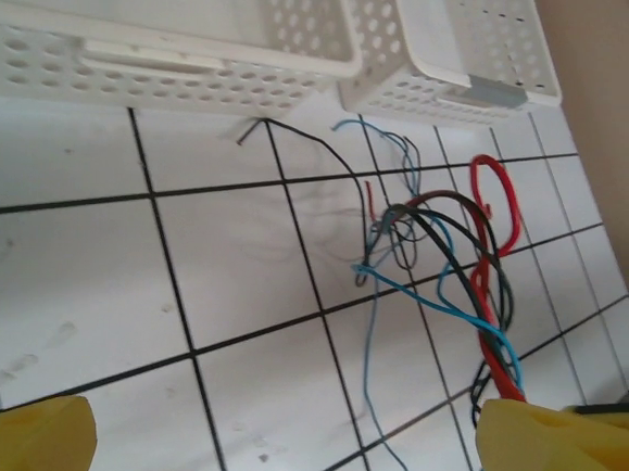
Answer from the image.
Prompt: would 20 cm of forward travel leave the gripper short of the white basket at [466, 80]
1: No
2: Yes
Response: 2: Yes

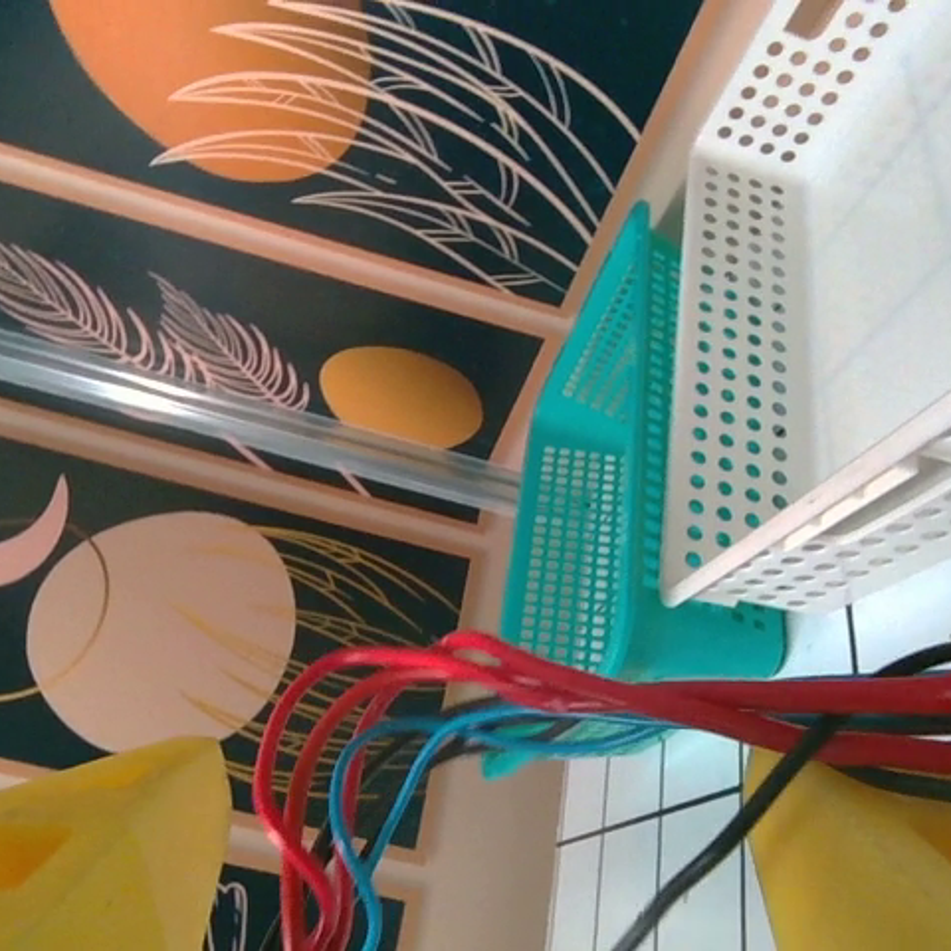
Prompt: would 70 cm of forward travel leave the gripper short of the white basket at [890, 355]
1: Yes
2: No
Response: 2: No

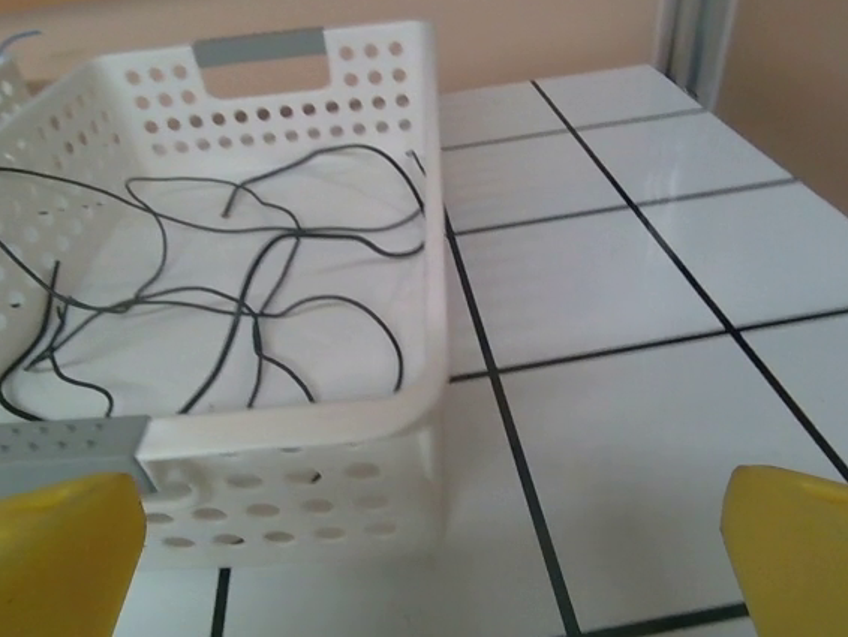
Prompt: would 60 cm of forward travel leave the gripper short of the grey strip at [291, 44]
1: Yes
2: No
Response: 2: No

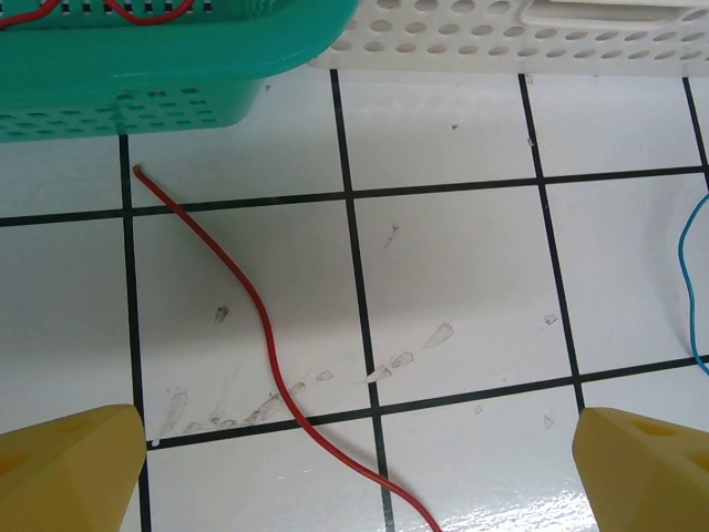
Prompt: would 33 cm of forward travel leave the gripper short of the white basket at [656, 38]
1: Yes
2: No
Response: 2: No

